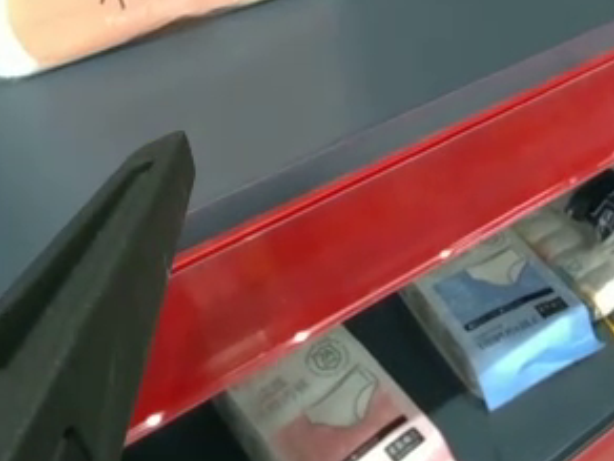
Input: quick q: the spot at (564, 384) farther from cam than the spot at (278, 308)?
A) No
B) Yes
Output: B
Input: Give an estimate of the distance between the spot at (564, 384) and the spot at (276, 55).
A) 48.4 cm
B) 75.2 cm
Output: A
Input: How far does the spot at (74, 62) lie from the point of view of this shot?
A) 7.7 cm
B) 26.0 cm
C) 14.2 cm
D) 47.8 cm
Output: B
Input: From this vantage point, how far off is the spot at (276, 55)?
A) 12.1 cm
B) 6.0 cm
C) 24.6 cm
Output: C
Input: Camera distance of the spot at (421, 5)?
A) 25.9 cm
B) 38.3 cm
Output: A
